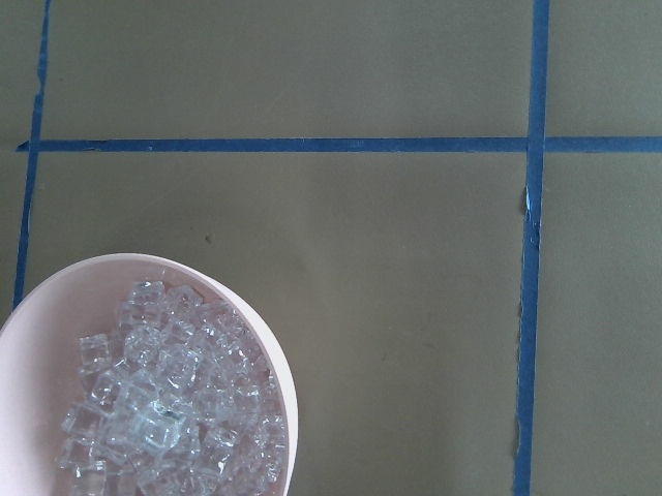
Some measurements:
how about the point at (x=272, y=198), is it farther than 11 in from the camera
Yes.

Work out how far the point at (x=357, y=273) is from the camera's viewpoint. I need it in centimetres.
The camera is 34.5 cm from the point at (x=357, y=273).

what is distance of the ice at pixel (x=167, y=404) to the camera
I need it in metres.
The ice at pixel (x=167, y=404) sits about 0.310 m away.

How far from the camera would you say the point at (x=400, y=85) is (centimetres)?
It's about 34.7 cm away.

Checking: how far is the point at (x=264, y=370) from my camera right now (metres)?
0.312 m from the camera.

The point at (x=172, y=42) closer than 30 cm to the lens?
No.

